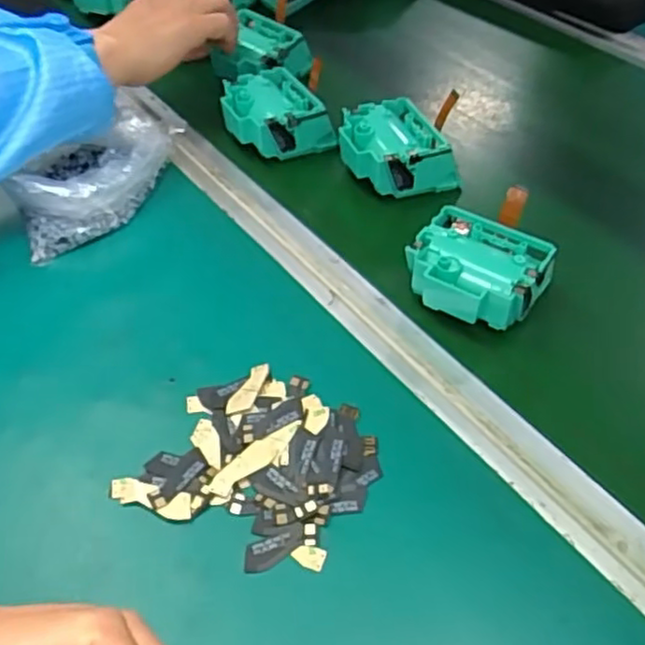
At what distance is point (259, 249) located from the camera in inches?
18.23

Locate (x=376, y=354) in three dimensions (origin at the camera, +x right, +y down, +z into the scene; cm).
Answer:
(3.1, 1.9, 39.8)

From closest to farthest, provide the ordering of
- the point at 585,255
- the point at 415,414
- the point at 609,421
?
the point at 415,414 → the point at 609,421 → the point at 585,255

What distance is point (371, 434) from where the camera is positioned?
1.171ft

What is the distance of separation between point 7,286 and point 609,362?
0.386m

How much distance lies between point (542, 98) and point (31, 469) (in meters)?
0.536

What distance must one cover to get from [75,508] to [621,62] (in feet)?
2.129

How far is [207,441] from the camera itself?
0.352 meters

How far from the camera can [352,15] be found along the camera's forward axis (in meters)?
0.742

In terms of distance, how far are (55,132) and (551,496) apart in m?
0.372

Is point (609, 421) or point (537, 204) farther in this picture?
point (537, 204)

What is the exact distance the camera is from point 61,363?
401 millimetres

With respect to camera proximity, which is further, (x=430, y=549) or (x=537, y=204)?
(x=537, y=204)

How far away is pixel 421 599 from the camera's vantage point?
30.1 cm

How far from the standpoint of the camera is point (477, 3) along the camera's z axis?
78.6cm

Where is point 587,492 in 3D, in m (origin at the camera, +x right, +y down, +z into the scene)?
(0.129, 0.083, 0.336)

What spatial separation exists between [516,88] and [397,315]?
0.339 metres

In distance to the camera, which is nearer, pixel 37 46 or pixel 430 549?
pixel 430 549

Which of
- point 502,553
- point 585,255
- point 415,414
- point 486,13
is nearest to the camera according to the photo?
point 502,553

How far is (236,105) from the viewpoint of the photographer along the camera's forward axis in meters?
0.531

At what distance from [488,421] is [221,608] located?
164 mm

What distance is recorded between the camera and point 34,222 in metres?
0.453

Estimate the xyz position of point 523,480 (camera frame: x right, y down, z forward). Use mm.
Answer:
(99, 78, 340)
